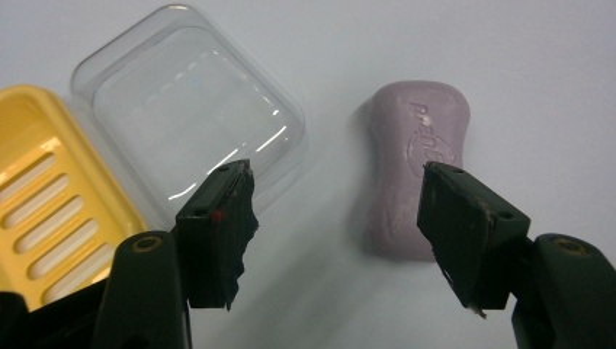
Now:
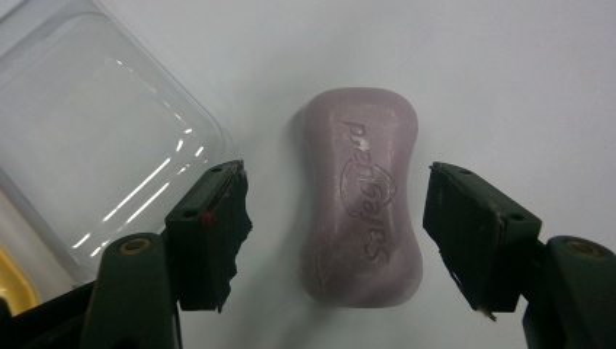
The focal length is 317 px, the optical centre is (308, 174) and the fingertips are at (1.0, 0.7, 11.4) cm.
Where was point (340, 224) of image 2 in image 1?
[408, 183]
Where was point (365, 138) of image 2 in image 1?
[428, 116]
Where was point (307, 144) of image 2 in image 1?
[374, 124]
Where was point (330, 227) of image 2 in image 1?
[399, 186]
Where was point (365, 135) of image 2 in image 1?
[428, 113]
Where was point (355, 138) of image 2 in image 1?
[419, 115]
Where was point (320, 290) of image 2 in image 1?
[389, 240]
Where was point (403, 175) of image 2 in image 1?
[460, 148]
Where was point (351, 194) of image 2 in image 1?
[417, 159]
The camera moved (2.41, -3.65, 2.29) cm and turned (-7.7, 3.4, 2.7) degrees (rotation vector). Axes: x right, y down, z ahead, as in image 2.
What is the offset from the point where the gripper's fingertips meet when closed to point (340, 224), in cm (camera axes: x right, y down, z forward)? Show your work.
Match in image 1: (408, 183)
Lens distortion: small
Without the rotation = (408, 183) rotated by (7.7, -3.4, -2.7) degrees = (388, 136)
Parallax in y = 136 − 224 = -88 px
Pixels from centre = 136 − 174 = -38 px
Depth = (focal length × move down − pixels from centre × move ahead) / parallax = (317 × (-3.65) − (-38) × 2.29) / (-88) = (-1157.05 − (-87.02)) / (-88) = -1070.03 / (-88) = 12.2 cm
Right of the camera = (x − centre x) × depth / focal length = (340 − 308) × 12.2 / 317 = 1.2 cm
Down from the camera = (y − centre y) × depth / focal length = (224 − 174) × 12.2 / 317 = 1.9 cm
Offset = (right, down, depth) − fingertips = (1.2, 1.9, 12.2) − (1.0, 0.7, 11.4) = (0.2, 1.2, 0.8) cm
Would closing now pinch that exact spot? maybe
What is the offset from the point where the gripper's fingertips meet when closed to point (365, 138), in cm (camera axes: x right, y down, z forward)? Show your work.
Match in image 1: (428, 116)
Lens distortion: small
Without the rotation = (428, 116) rotated by (7.7, -3.4, -2.7) degrees = (407, 67)
Parallax in y = 67 − 138 = -71 px
Pixels from centre = 67 − 174 = -107 px
Depth = (focal length × move down − pixels from centre × move ahead) / parallax = (317 × (-3.65) − (-107) × 2.29) / (-71) = (-1157.05 − (-245.03)) / (-71) = -912.02 / (-71) = 12.8 cm
Right of the camera = (x − centre x) × depth / focal length = (365 − 308) × 12.8 / 317 = 2.3 cm
Down from the camera = (y − centre y) × depth / focal length = (138 − 174) × 12.8 / 317 = -1.5 cm
Offset = (right, down, depth) − fingertips = (2.3, -1.5, 12.8) − (1.0, 0.7, 11.4) = (1.3, -2.2, 1.4) cm
Would closing now pinch that exact spot? no
